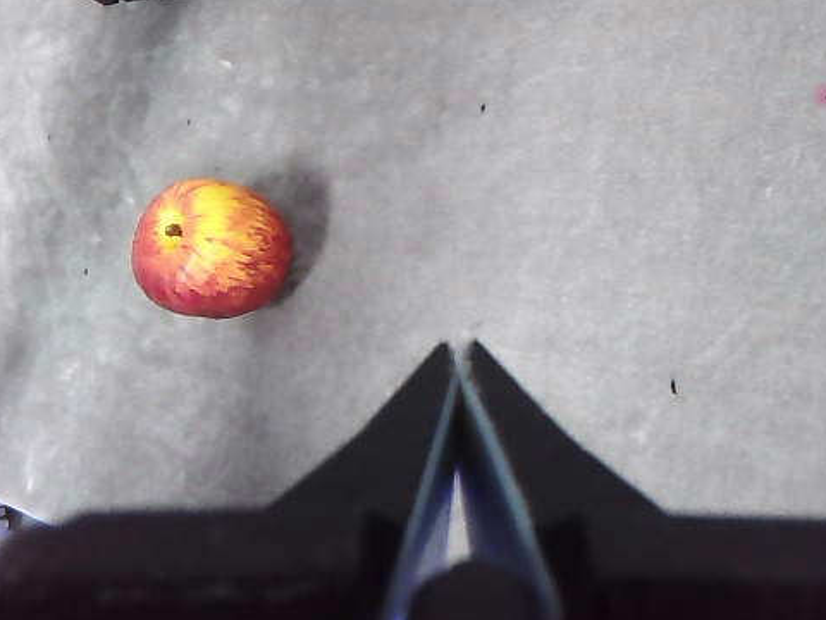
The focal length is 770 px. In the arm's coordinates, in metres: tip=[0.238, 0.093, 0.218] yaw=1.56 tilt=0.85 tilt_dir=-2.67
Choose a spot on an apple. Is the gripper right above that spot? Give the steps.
Apple: pixel (212, 248)
Where the gripper would land: (701, 443)
Error right in the image: about -0.214 m
Error up in the image: about 0.092 m
Image right, in the arm's axes = (cos(yaw), sin(yaw)) = (cos(1.56), sin(1.56)) = (0.011, 1.000)
Image up, in the arm's axes = (-sin(yaw), cos(yaw)) = (-1.000, 0.011)
Move = error right * image right + error up * image up = -0.214 * (0.011, 1.000) + 0.092 * (-1.000, 0.011) = (-0.094, -0.213) m
New position = tip + move = (0.238, 0.093) + (-0.094, -0.213) = (0.144, -0.120) m
Distance to move = sqrt((-0.094)^2 + (-0.213)^2) = 0.233 m
Lined up (within 0.02 m)? 0.233 >= 0.02, so no
